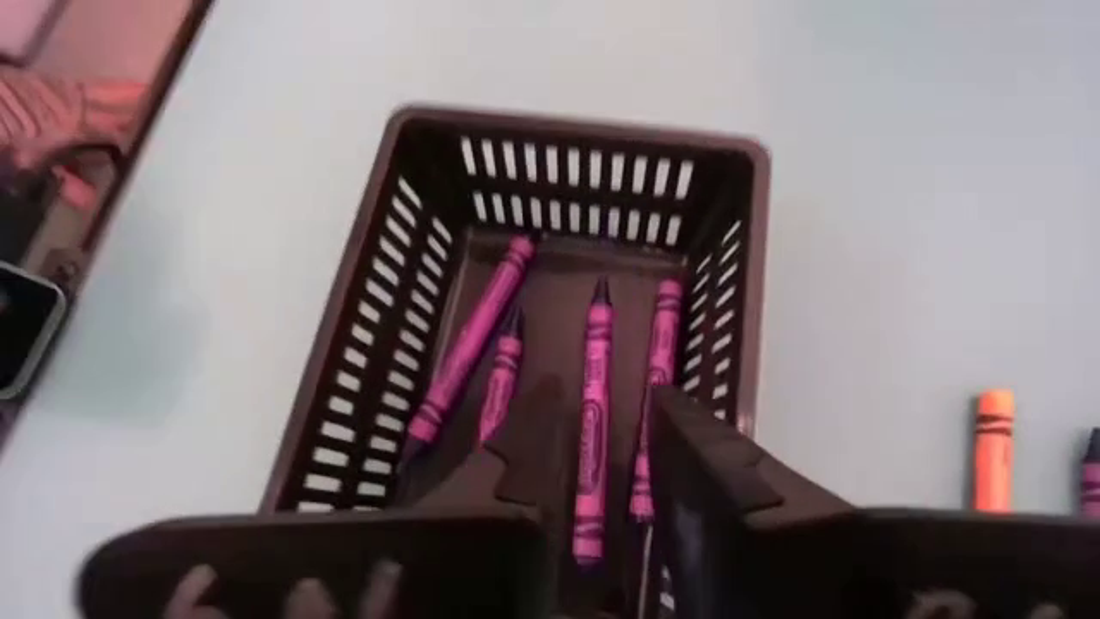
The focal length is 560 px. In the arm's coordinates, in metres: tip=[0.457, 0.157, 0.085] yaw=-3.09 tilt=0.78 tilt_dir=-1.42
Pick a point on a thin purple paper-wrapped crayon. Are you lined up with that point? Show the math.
Thin purple paper-wrapped crayon: at (509, 343)
Where the gripper would land if lowered straight down: (614, 468)
Offset right in the picture ≈ -0.035 m
Offset up in the picture ≈ 0.041 m
Picture right, in the arm's axes = (cos(yaw), sin(yaw)) = (cos(-3.09), sin(-3.09)) = (-0.999, -0.052)
Picture up, in the arm's axes = (-sin(yaw), cos(yaw)) = (0.052, -0.999)
Move = offset right * picture right + offset up * picture up = -0.035 * (-0.999, -0.052) + 0.041 * (0.052, -0.999) = (0.037, -0.039) m
New position = tip + move = (0.457, 0.157) + (0.037, -0.039) = (0.494, 0.118) m
Length of the move = sqrt(0.037^2 + (-0.039)^2) = 0.054 m
Lined up (within 0.02 m)? 0.054 >= 0.02, so no
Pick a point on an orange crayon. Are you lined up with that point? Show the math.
Orange crayon: at (994, 403)
Where the gripper would land if lowered straight down: (614, 468)
Offset right in the picture ≈ 0.123 m
Offset up in the picture ≈ 0.019 m
Picture right, in the arm's axes = (cos(yaw), sin(yaw)) = (cos(-3.09), sin(-3.09)) = (-0.999, -0.052)
Picture up, in the arm's axes = (-sin(yaw), cos(yaw)) = (0.052, -0.999)
Move = offset right * picture right + offset up * picture up = 0.123 * (-0.999, -0.052) + 0.019 * (0.052, -0.999) = (-0.122, -0.025) m
New position = tip + move = (0.457, 0.157) + (-0.122, -0.025) = (0.335, 0.132) m
Length of the move = sqrt((-0.122)^2 + (-0.025)^2) = 0.125 m
Lined up (within 0.02 m)? 0.125 >= 0.02, so no
